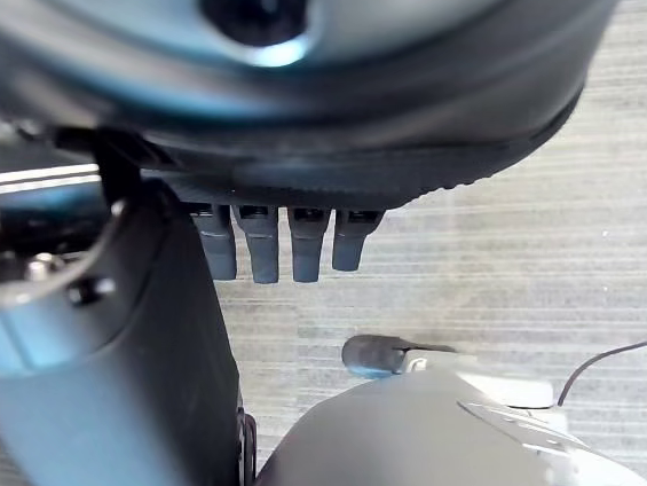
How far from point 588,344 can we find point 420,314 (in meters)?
0.27

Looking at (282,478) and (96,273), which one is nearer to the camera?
(96,273)

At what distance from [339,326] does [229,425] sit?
0.62 metres

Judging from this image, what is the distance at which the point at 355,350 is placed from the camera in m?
0.64

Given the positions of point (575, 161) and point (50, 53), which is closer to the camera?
point (50, 53)

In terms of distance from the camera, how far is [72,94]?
0.148ft

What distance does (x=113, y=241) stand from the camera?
0.04 metres

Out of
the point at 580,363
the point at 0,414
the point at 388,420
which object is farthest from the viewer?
the point at 580,363

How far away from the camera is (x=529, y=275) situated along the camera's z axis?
61.6 cm

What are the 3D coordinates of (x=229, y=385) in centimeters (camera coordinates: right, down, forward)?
(-1.9, 2.9, 7.0)

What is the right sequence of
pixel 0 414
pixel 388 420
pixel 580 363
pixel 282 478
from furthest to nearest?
pixel 580 363 > pixel 388 420 > pixel 282 478 > pixel 0 414

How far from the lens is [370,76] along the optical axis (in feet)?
0.16

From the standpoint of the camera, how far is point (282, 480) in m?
0.07

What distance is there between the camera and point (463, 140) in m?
0.07

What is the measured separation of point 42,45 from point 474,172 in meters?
0.08

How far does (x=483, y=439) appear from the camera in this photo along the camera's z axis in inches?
3.97

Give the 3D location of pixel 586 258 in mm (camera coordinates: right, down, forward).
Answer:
(442, 26, 603)

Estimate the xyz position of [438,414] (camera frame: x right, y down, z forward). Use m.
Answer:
(0.035, 0.053, 0.108)

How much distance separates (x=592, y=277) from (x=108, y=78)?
2.414ft

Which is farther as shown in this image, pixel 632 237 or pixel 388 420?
pixel 632 237

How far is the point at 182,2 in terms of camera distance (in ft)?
0.13

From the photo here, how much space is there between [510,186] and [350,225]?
1.957 ft

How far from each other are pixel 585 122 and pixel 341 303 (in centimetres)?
53.7
